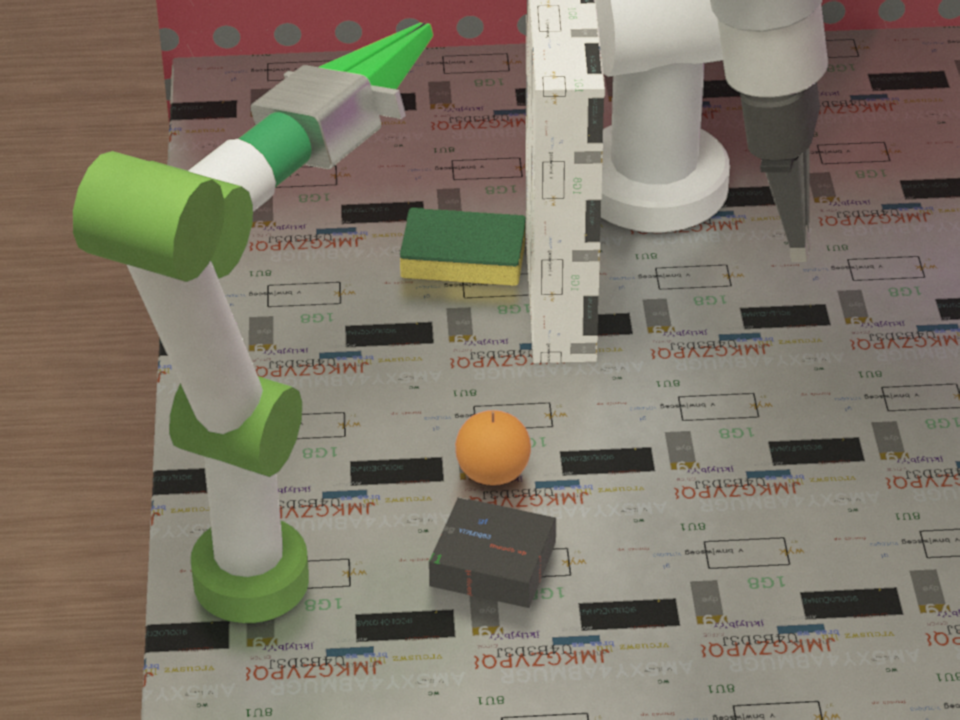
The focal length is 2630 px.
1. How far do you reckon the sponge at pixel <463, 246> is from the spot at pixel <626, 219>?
Around 0.16 m.
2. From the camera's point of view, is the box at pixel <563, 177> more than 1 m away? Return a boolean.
True
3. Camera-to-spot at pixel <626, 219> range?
Around 2.36 m.
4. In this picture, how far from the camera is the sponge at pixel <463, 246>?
Around 2.31 m.
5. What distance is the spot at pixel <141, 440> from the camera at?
Around 3.44 m.
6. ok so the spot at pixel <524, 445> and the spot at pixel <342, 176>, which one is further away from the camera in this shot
The spot at pixel <342, 176>.
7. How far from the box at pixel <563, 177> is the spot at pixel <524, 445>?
Around 0.22 m.
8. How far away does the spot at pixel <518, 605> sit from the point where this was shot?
Around 2.02 m.
